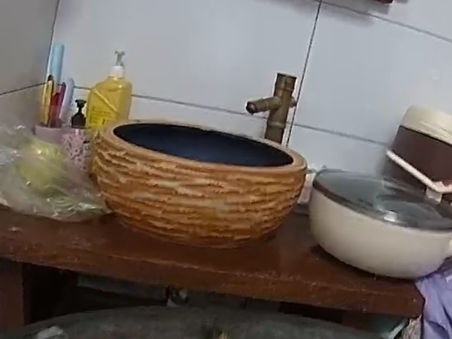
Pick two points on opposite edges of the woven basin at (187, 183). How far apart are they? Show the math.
True span ≈ 34.5 cm
Edge pixels: (92, 164), (291, 206)
Span in the image = √((291 − 92)² + (206 − 164)²) = 203 px
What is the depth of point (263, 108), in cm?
101.1
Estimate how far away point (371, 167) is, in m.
1.242
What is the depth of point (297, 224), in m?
1.027
